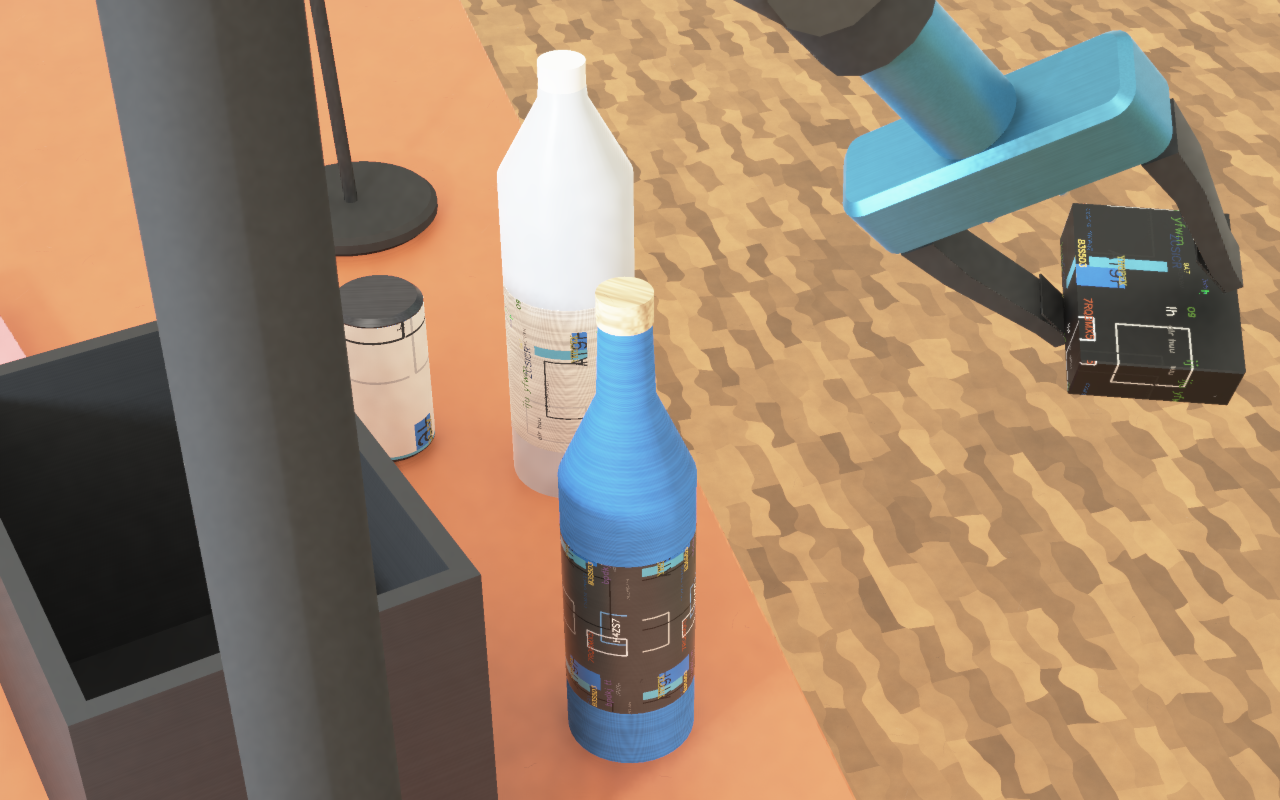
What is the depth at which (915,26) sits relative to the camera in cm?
69.0

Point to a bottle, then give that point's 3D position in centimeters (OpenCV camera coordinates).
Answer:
[628, 548], at (-0.6, 8.0, 99.2)

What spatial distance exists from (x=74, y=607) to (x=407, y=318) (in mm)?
292

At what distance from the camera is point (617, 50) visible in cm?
414.4

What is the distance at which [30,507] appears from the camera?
1.083 meters

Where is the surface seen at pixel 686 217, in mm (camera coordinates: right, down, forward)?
(89, -347, 3524)

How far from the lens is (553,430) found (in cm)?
125.9

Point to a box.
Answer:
[1145, 310]

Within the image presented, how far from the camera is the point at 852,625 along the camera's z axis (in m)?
2.582

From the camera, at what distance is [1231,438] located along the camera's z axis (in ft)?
9.621

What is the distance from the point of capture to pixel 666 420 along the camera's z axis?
984mm

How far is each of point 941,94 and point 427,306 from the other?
2.724ft

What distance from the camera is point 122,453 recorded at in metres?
1.096

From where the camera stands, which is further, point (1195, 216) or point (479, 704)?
point (479, 704)

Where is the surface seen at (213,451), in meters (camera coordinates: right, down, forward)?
(-0.129, 0.016, 0.559)

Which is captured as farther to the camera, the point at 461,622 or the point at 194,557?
the point at 194,557

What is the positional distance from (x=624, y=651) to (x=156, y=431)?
1.021ft

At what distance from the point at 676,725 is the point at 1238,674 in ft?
5.333

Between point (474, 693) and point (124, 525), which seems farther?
point (124, 525)
